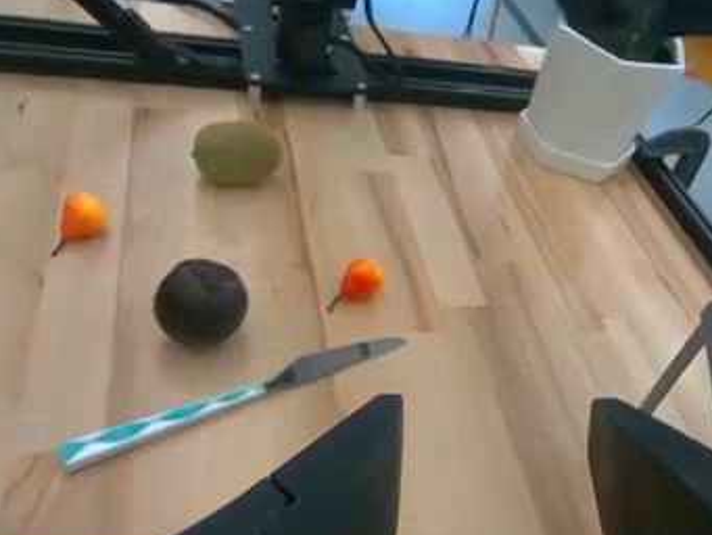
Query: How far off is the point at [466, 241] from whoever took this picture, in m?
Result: 0.597 metres
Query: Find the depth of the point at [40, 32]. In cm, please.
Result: 70.6 centimetres
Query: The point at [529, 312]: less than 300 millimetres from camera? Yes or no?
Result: no
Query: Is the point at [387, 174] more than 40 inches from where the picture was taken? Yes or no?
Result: no
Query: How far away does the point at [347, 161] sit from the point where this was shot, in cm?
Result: 65.9 centimetres
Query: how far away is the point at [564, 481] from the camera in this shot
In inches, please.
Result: 16.7 inches
